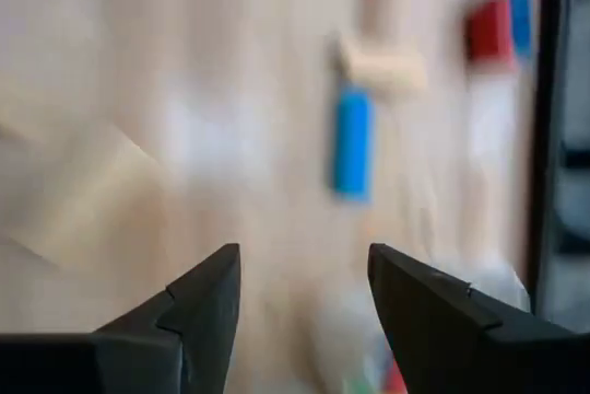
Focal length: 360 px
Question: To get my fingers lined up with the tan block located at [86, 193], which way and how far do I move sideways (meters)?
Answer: 0.116 m left

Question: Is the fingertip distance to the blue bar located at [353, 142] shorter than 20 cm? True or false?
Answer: true

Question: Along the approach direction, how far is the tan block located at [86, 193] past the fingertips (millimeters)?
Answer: approximately 89 mm

